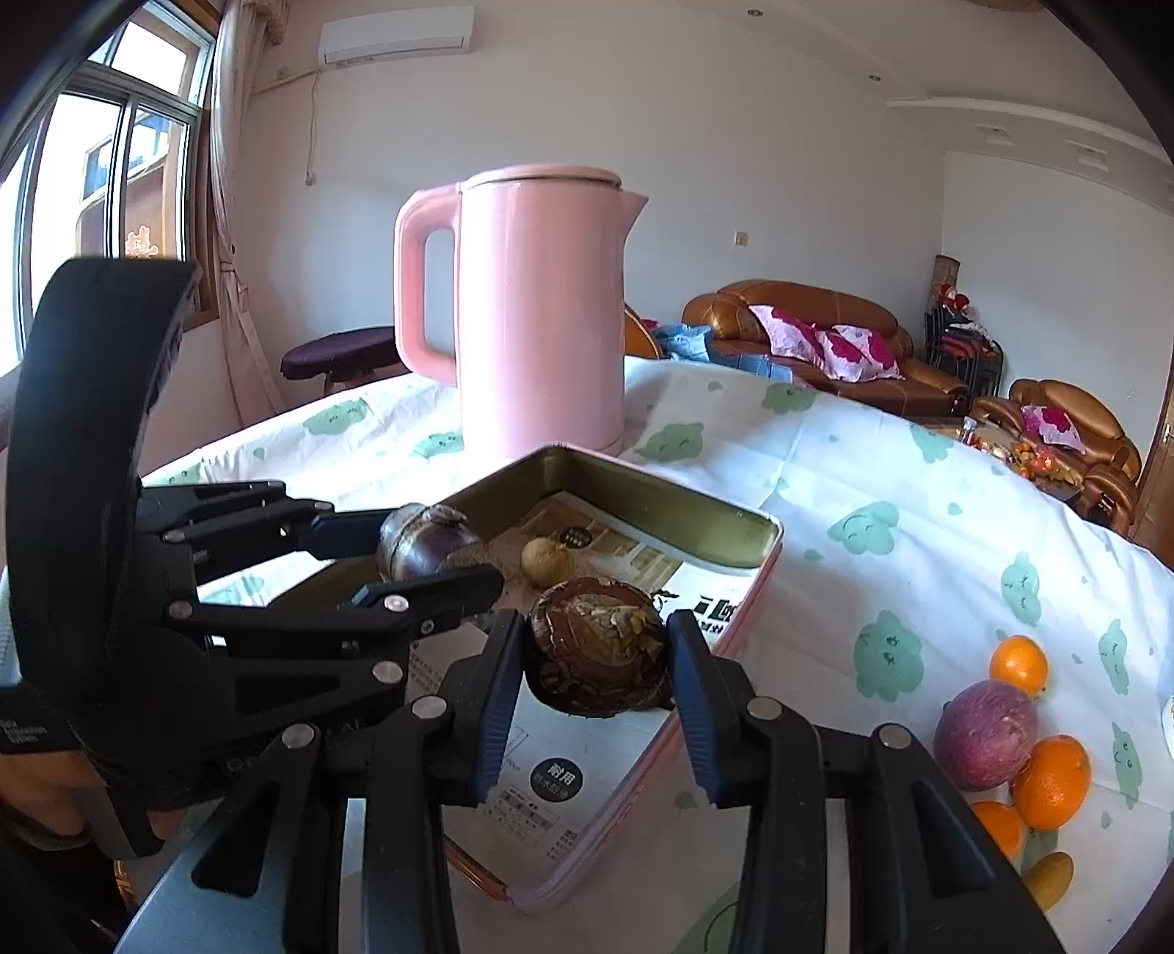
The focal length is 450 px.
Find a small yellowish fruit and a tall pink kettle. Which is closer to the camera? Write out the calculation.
Small yellowish fruit: pixel (547, 561), depth: about 21.8 cm
Tall pink kettle: pixel (543, 315), depth: about 28.7 cm
Depths: 21.8 < 28.7
Closer: small yellowish fruit
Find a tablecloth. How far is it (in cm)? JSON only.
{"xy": [843, 470], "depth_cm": 31.3}
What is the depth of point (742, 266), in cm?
248.5
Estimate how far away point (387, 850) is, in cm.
4.2
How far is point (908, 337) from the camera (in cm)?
276.0
